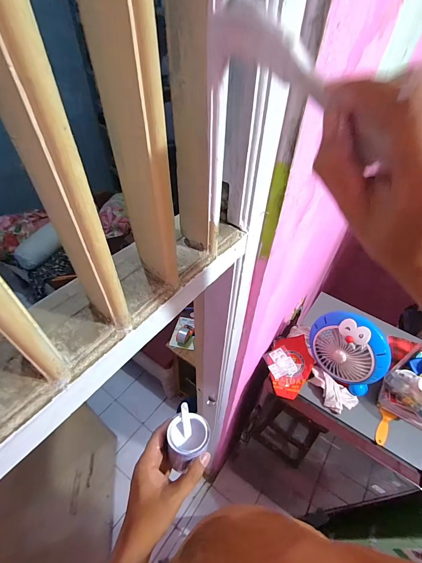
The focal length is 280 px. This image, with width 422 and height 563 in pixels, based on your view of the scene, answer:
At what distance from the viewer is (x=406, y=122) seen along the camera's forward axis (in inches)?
4.94

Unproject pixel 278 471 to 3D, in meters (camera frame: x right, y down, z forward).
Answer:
(0.475, 1.345, 1.840)

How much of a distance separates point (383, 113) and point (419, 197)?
4.3 cm

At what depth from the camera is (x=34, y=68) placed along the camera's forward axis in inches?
5.17

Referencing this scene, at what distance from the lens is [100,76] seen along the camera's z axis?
19.8 centimetres

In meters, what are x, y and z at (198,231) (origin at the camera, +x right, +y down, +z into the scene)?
(-0.013, -0.056, 0.333)

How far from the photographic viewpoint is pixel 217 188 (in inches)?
11.29

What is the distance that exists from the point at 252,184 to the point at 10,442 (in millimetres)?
335

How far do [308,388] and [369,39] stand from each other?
2.743 feet

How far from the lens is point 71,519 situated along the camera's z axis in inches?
47.27

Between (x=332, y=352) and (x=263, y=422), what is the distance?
1353mm

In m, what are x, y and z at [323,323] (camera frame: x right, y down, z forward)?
(0.349, 0.134, 0.836)

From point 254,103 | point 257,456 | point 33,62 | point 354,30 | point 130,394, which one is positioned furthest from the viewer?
point 130,394

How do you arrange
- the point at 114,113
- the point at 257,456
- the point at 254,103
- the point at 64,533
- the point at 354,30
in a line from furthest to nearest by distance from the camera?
the point at 257,456 → the point at 64,533 → the point at 354,30 → the point at 254,103 → the point at 114,113

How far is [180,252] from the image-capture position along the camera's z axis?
1.114 ft

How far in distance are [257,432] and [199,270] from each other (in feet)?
6.565

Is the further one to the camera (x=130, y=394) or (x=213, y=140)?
(x=130, y=394)

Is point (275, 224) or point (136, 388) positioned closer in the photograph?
point (275, 224)

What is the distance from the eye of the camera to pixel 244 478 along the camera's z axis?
191.7cm

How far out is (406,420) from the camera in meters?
0.785

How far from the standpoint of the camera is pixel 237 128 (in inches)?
11.96

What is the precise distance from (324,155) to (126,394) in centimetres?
228.0

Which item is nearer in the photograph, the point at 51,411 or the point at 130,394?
the point at 51,411
